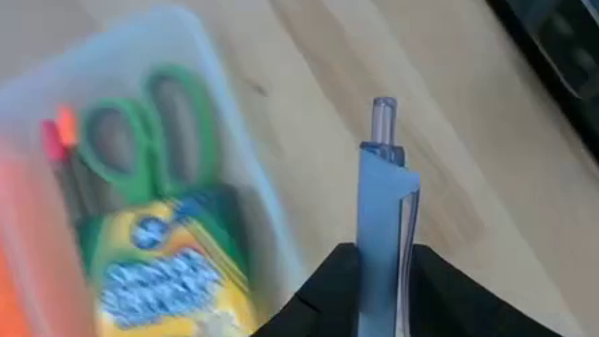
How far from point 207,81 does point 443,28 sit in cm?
13.0

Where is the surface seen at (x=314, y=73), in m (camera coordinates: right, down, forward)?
(0.009, -0.051, 0.241)

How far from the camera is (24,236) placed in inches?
9.55

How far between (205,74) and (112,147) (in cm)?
6.6

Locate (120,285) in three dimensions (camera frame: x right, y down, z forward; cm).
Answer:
(-8.1, 5.3, 20.4)

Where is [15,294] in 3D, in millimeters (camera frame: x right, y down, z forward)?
(-160, 72, 261)

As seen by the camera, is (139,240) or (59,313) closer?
(139,240)

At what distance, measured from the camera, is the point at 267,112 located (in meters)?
0.244

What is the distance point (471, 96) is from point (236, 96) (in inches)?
4.99

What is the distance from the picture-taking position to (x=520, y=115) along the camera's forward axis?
211 millimetres

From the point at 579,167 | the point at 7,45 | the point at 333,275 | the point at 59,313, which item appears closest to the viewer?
the point at 333,275

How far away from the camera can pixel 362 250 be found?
101 mm

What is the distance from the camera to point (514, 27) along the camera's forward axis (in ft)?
0.716

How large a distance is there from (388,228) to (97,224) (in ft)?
0.521

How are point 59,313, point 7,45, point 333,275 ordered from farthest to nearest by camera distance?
1. point 7,45
2. point 59,313
3. point 333,275

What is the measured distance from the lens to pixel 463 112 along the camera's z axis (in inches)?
8.60

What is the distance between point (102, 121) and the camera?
257 mm

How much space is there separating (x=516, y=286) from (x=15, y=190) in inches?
10.48

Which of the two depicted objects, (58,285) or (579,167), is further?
(58,285)

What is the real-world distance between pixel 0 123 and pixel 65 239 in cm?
7.1

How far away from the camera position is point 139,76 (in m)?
0.251

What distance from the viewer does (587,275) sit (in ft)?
0.632

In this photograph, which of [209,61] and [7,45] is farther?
[7,45]
